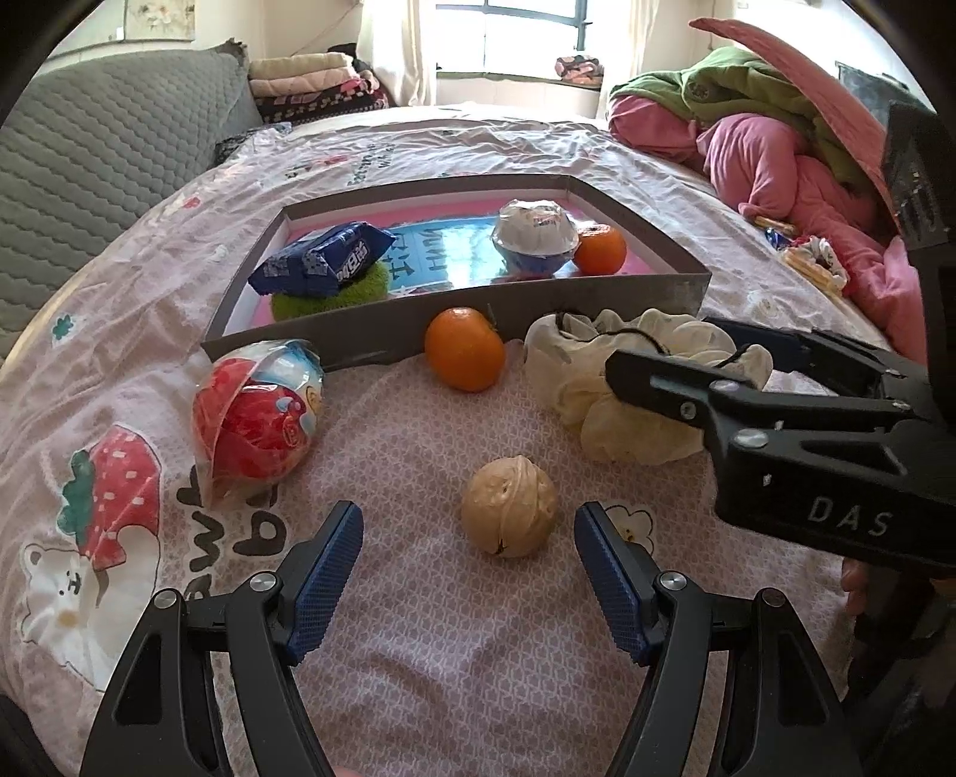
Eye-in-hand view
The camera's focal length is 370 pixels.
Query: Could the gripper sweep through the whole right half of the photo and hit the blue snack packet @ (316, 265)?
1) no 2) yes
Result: 1) no
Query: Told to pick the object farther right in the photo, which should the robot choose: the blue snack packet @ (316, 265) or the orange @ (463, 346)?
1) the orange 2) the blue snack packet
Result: 1) the orange
